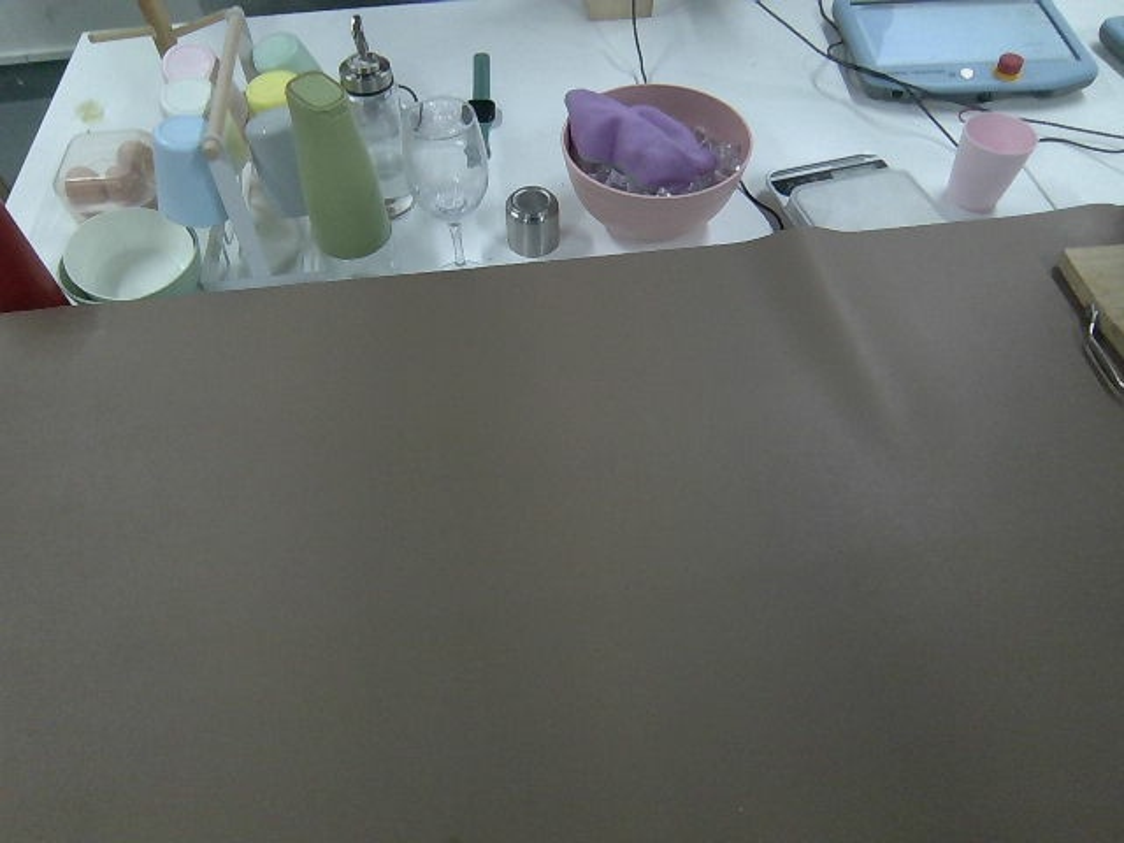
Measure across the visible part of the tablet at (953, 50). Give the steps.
Real span: about 30.5 cm
Edge pixels: (847, 50), (1087, 50)
Span in pixels = 1087 - 847 = 240 px
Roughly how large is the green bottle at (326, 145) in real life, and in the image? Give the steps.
Real span: about 15.8 cm
Edge pixels: (305, 73), (359, 256)
Span in pixels = sqrt((359 - 305)^2 + (256 - 73)^2) = 191 px
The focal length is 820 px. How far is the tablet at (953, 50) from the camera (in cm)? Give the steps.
Distance from the camera = focal length * real span / span in pixels = 820 * 30.5 / 240 = 104.2 cm
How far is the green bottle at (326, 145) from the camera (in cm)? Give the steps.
Distance from the camera = focal length * real span / span in pixels = 820 * 15.8 / 191 = 67.8 cm
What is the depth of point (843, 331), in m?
0.670
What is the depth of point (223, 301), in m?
0.699
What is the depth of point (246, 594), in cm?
54.0
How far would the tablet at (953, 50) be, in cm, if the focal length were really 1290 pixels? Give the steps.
Distance from the camera = focal length * real span / span in pixels = 1290 * 30.5 / 240 = 163.9 cm
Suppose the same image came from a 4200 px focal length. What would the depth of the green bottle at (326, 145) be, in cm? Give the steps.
Distance from the camera = focal length * real span / span in pixels = 4200 * 15.8 / 191 = 347.4 cm
